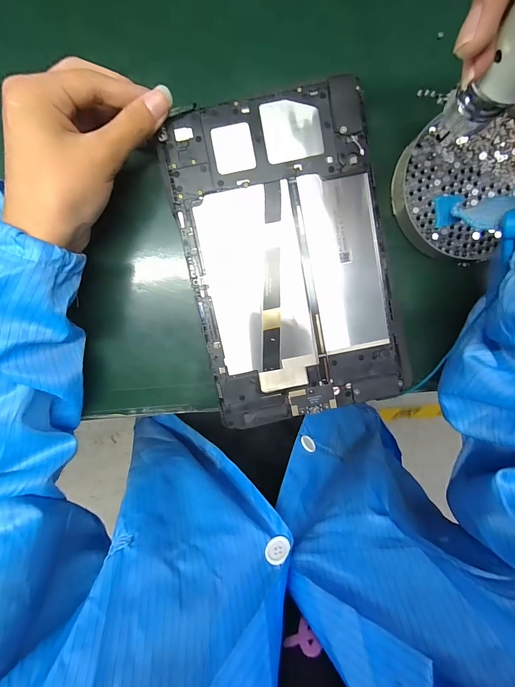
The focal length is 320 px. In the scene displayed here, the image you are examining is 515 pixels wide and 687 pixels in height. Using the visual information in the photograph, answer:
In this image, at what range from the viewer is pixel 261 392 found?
0.256 metres

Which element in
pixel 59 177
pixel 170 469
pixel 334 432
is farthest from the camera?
pixel 334 432

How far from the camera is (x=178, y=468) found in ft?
1.001

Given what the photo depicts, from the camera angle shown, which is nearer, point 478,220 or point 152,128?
point 478,220

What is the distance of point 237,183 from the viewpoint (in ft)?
0.775

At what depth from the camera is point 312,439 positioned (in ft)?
1.197

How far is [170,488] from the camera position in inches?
10.99

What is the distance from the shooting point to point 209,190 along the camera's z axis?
23.6cm

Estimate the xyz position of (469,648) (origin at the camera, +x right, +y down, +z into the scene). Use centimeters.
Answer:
(11.4, 16.3, 16.9)

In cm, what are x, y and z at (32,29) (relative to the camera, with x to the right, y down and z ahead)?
(-18.5, -25.7, 25.9)

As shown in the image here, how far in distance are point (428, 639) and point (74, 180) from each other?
33.6cm

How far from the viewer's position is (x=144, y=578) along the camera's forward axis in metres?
0.204

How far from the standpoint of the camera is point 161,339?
0.908 ft

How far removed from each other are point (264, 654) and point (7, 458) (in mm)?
218

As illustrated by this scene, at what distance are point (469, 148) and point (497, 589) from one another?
314mm

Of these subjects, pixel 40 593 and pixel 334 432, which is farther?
pixel 334 432

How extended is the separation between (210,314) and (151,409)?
108 mm

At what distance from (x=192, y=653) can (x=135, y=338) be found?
0.733ft

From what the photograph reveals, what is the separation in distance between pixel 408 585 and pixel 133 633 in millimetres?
169

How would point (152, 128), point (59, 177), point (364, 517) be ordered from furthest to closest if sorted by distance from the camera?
point (364, 517) > point (152, 128) > point (59, 177)

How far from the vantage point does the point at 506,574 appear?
21.2 cm

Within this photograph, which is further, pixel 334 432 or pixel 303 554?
pixel 334 432

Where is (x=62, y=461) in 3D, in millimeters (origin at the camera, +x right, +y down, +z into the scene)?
(-160, 97, 259)
